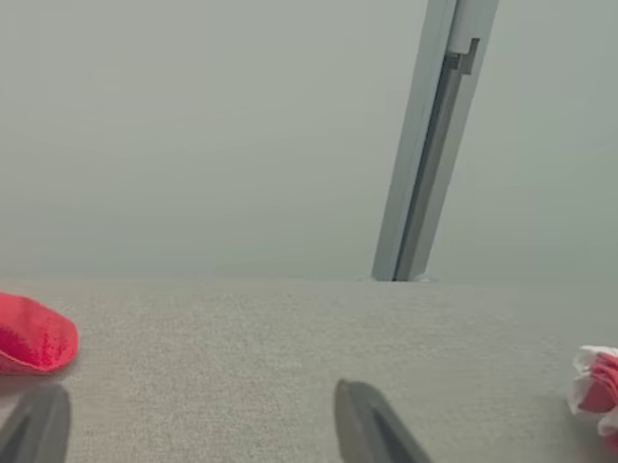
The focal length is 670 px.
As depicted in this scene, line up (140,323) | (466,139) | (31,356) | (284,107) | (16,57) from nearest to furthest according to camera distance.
1. (31,356)
2. (140,323)
3. (16,57)
4. (284,107)
5. (466,139)

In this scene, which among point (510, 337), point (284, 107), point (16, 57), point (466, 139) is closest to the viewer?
point (510, 337)

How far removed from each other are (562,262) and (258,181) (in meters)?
0.393

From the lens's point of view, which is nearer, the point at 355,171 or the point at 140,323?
the point at 140,323

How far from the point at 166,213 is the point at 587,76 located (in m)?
0.463

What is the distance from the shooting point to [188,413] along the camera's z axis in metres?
0.286

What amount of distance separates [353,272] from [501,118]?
0.226 meters

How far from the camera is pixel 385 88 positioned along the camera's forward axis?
0.716 metres

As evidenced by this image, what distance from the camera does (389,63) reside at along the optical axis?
27.84 inches

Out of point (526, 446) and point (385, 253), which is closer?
point (526, 446)

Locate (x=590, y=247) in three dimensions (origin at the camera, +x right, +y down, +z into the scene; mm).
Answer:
(331, 23, 857)

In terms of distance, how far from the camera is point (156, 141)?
2.196ft

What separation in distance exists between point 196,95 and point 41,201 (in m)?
0.187

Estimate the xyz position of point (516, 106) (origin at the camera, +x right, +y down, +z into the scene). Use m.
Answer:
(0.216, -0.129, 0.766)

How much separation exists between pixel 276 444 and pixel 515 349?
172 millimetres

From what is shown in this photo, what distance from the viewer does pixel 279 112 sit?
694mm

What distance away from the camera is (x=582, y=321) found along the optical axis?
1.458 ft

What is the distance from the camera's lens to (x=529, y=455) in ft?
0.961

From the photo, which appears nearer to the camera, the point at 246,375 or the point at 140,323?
the point at 246,375

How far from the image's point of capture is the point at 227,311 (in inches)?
15.43

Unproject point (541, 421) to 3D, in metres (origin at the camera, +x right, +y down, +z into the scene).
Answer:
(0.106, 0.088, 0.319)

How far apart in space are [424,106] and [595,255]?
302 millimetres

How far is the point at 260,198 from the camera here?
28.46 inches
